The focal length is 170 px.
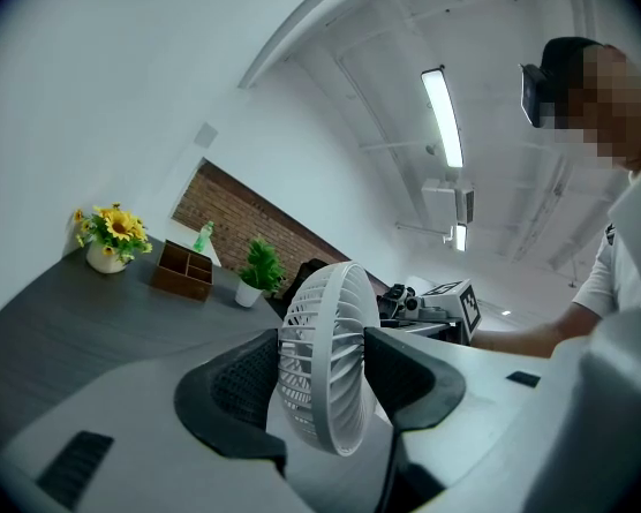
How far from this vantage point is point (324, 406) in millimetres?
68

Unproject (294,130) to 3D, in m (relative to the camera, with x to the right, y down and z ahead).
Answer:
(-0.343, -1.646, 1.971)

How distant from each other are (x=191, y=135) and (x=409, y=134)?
9.129 feet

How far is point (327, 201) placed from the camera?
8.826 ft

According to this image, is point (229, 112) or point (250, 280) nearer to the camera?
point (250, 280)

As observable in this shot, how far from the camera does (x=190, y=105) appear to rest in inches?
33.49

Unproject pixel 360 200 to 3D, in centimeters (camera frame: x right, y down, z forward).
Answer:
(74.7, -105.9, 313.8)

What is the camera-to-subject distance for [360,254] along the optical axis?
361.1 cm

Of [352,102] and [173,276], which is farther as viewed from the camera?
[352,102]

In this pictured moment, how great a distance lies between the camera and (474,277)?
3738 millimetres

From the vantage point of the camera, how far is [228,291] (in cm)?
76.9

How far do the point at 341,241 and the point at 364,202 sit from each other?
909 millimetres

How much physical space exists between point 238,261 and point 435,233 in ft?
13.07

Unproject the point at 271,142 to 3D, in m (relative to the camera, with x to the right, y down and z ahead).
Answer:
(-0.602, -1.392, 1.857)

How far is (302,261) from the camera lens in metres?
2.80

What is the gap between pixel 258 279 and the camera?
69.7cm

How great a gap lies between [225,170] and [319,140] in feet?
4.62

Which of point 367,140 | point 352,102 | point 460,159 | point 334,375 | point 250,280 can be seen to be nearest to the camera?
point 334,375

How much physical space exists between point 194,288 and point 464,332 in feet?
2.31

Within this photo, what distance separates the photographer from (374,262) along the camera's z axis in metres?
4.03

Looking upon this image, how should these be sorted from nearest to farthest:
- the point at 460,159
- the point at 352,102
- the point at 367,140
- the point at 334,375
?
the point at 334,375, the point at 460,159, the point at 352,102, the point at 367,140

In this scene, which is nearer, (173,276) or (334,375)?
(334,375)

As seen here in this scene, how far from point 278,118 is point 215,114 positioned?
31.89 inches
